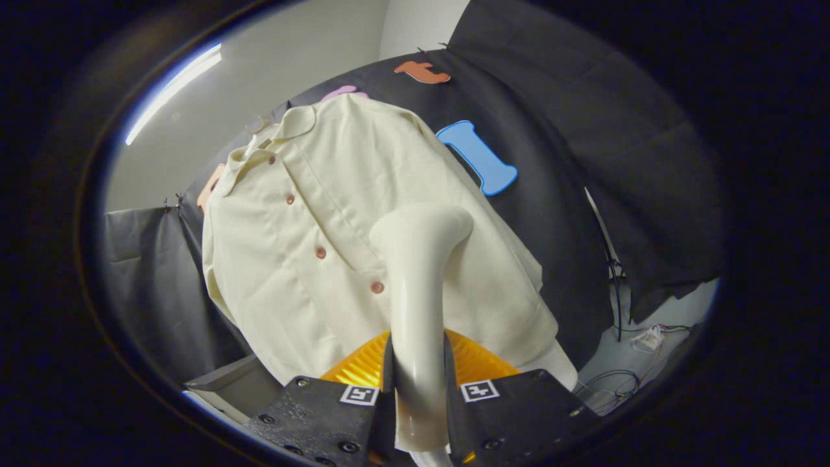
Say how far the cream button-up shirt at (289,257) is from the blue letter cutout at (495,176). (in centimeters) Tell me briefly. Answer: Looks like 58.4 centimeters.
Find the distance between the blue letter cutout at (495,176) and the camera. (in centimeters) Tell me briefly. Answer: Roughly 58.4 centimeters.
